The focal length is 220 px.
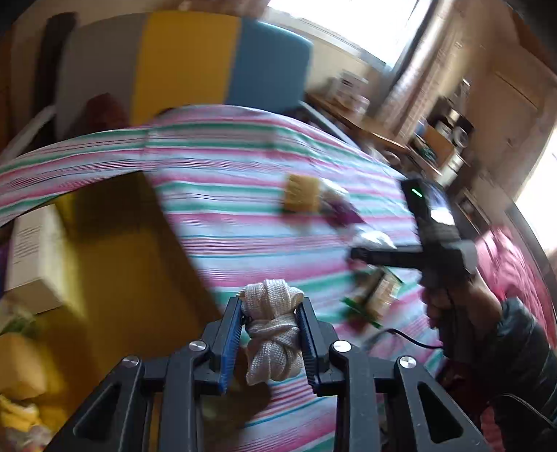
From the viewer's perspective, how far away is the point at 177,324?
183mm

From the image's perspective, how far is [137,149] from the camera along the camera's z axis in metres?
0.341

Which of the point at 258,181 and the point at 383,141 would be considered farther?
the point at 383,141

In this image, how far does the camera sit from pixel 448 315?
18.2cm

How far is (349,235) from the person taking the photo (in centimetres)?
37.8

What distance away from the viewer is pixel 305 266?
29.1 centimetres

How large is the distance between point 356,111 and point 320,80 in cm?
30.6

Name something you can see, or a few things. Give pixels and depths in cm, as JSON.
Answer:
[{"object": "striped tabletop", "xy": [237, 223], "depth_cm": 30.2}, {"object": "open yellow box", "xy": [102, 252], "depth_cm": 20.0}]

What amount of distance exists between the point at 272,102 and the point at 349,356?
1045 millimetres

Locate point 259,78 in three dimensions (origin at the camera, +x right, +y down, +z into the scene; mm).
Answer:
(-73, -645, 816)

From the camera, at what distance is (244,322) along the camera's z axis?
11.5 centimetres

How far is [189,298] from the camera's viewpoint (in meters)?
0.204

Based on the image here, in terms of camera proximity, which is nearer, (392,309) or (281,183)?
(392,309)

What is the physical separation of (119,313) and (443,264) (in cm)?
32.1

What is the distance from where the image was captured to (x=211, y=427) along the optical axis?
125 millimetres

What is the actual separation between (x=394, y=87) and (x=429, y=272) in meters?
1.740

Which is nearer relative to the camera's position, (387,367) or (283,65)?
(387,367)

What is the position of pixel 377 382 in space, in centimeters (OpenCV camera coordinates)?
(3.6, 5.4, 6.0)
